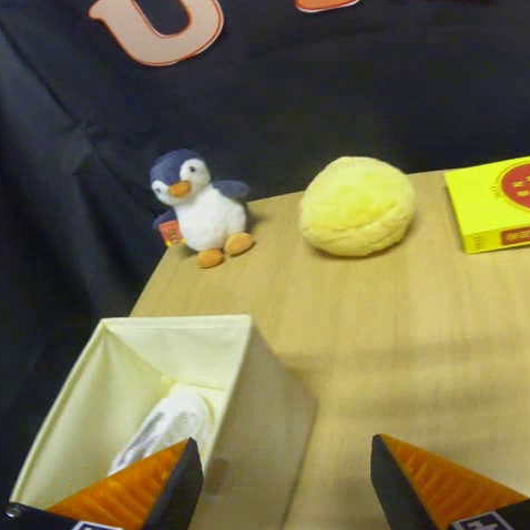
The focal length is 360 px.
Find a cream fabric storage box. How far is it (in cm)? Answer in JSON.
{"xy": [267, 405], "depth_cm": 26.4}
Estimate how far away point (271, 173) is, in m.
0.76
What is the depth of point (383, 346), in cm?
39.0
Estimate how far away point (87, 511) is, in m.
0.08
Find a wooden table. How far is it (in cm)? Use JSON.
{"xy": [478, 349], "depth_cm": 33.9}
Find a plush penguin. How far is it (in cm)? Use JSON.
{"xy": [204, 205], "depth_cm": 55.3}
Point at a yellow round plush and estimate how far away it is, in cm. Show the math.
Position in the image: (356, 205)
Opposite edges: (298, 207), (415, 207)
Size in pixels = 415 - 298 = 117 px
Actual size: about 15.2 cm
Distance from the camera = focal length * actual size / size in pixels = 360 * 15.2 / 117 = 46.8 cm
